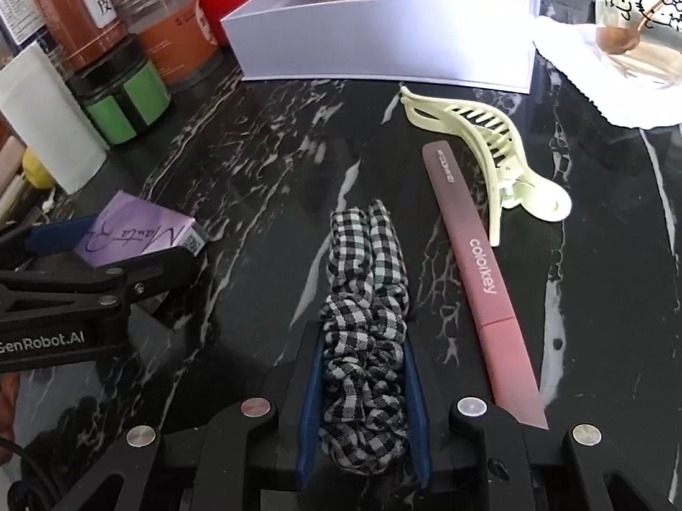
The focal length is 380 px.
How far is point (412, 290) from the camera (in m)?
0.143
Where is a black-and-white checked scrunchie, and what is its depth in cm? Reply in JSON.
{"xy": [365, 437], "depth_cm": 9.2}
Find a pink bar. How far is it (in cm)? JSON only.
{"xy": [506, 359], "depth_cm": 10.6}
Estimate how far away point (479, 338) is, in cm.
11.6
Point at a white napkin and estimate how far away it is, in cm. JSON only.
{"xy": [627, 104], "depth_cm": 17.7}
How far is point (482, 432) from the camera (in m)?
0.066
